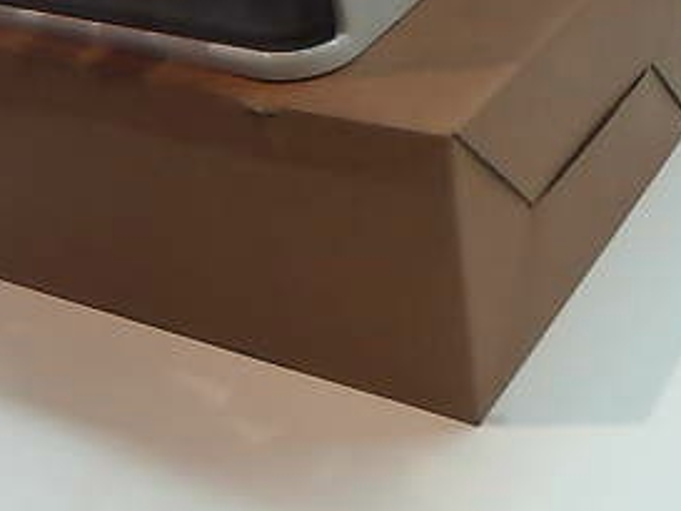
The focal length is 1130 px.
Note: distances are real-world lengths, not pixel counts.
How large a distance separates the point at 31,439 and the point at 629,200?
20.0 cm

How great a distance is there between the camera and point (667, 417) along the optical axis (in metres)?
0.300

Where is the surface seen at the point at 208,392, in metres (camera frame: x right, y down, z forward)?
(-0.038, 0.040, 0.339)

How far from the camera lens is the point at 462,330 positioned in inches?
11.45

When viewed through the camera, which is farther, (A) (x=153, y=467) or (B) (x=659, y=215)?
(B) (x=659, y=215)

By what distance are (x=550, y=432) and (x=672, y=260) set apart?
0.085m

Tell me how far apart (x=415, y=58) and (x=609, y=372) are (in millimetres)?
105

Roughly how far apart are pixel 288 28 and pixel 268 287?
3.01 inches

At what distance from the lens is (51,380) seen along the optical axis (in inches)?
14.02

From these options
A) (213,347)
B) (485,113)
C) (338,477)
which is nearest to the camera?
(485,113)

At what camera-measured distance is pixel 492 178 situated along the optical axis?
0.280 metres

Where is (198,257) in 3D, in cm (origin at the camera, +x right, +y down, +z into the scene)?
(-4.0, 0.1, 33.4)

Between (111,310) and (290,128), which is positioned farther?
(111,310)

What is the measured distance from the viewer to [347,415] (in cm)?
32.2

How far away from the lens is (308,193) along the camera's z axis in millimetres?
294

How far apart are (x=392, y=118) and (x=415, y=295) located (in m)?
0.050

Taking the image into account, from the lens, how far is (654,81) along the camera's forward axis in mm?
369

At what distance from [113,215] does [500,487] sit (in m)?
0.139

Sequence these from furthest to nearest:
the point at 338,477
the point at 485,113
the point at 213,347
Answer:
the point at 213,347 > the point at 338,477 > the point at 485,113

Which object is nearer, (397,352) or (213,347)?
(397,352)

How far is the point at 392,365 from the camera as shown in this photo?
314mm

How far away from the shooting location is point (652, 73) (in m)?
0.365

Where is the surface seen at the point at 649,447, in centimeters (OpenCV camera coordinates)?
(8.2, 5.1, 29.2)
